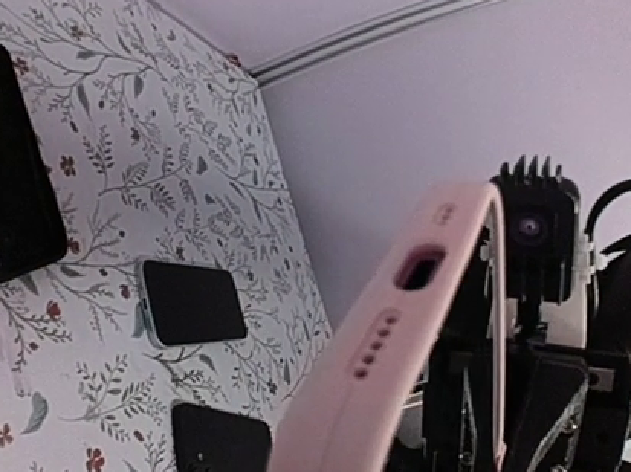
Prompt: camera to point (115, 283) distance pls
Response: About 36.0 centimeters

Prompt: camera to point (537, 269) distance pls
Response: About 18.3 centimeters

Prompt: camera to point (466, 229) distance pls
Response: About 8.0 centimeters

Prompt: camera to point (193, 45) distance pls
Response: About 62.6 centimeters

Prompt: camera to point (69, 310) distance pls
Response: About 30.7 centimeters

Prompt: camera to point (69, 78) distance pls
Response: About 37.2 centimeters

